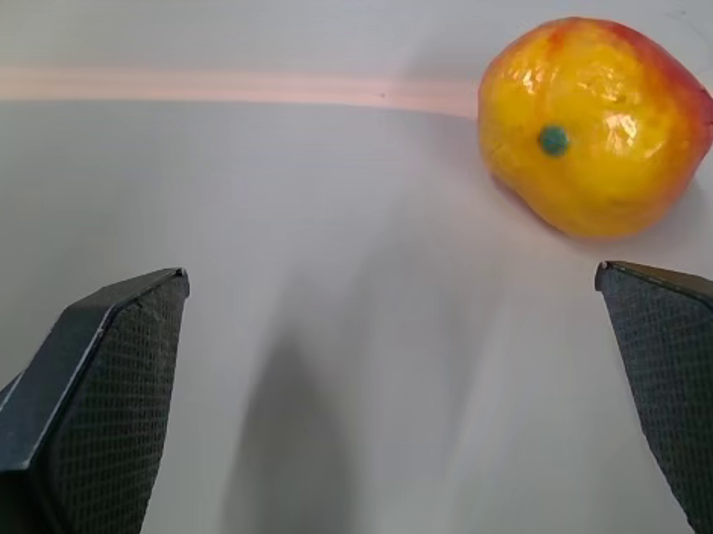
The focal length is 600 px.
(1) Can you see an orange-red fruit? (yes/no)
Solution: Yes
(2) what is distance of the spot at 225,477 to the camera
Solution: 0.117 metres
